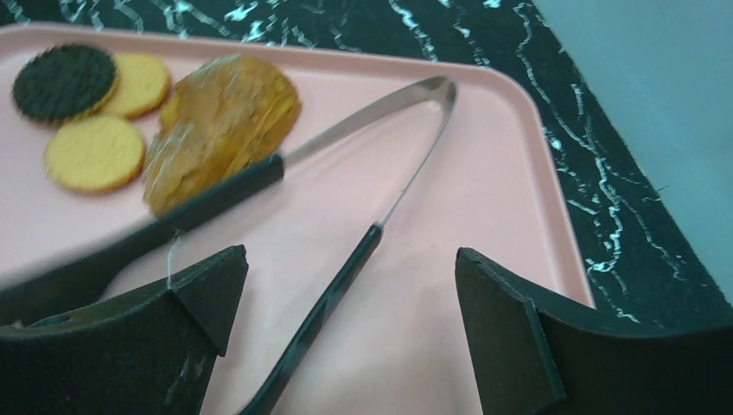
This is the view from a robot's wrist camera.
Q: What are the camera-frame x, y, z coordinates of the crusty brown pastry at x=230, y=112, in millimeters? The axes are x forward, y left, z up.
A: (178, 65, 47)
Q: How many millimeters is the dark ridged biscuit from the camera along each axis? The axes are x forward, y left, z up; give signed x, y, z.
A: (183, 149, 63)
